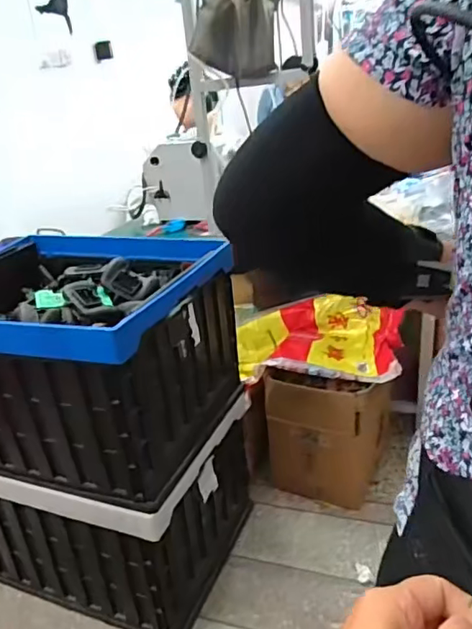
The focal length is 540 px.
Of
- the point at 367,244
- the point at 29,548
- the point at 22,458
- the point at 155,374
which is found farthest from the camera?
the point at 29,548

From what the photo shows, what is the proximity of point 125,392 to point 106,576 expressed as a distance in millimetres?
536

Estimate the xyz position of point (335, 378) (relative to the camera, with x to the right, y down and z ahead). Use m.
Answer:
(0.268, 0.174, 1.470)

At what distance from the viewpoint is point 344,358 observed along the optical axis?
1.55 metres

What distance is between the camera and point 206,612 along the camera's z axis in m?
1.28

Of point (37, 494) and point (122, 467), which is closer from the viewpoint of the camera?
point (122, 467)

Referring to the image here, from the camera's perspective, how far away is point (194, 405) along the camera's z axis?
120.2 centimetres

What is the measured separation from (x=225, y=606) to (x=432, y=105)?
4.239 feet

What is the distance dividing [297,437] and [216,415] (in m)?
0.32

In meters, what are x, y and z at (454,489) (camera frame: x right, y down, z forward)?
(0.144, 0.115, 0.357)

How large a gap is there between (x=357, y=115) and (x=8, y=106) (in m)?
2.51

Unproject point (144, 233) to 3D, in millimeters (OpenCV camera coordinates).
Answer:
(-321, -280, 1893)

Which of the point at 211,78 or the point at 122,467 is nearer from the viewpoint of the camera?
the point at 122,467

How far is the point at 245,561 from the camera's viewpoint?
4.619ft

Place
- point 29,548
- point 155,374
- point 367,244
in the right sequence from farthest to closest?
point 29,548 → point 155,374 → point 367,244

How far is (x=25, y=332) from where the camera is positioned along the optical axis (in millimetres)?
969

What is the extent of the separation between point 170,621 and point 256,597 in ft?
0.79

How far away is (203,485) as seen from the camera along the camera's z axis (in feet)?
4.17

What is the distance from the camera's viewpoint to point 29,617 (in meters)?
1.26

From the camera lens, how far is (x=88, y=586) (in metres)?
1.26

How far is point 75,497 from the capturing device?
114.6 cm

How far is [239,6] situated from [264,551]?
4.601 feet

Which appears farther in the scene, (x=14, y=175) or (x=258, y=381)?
(x=14, y=175)
